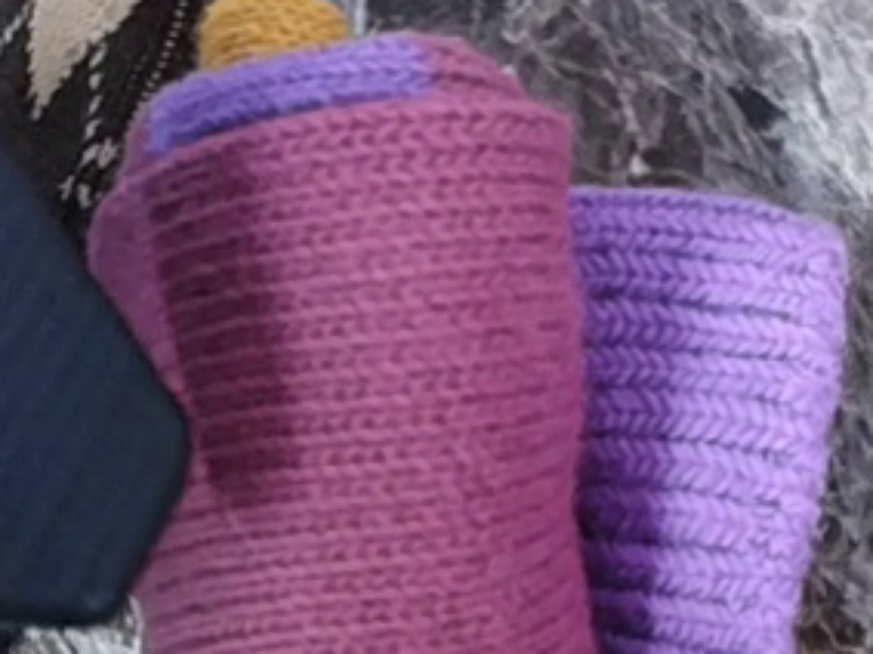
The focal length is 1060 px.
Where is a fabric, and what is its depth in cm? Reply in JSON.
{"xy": [334, 232], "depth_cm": 6.4}
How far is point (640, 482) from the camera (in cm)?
7.8
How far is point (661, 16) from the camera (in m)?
0.085
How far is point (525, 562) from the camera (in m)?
0.068
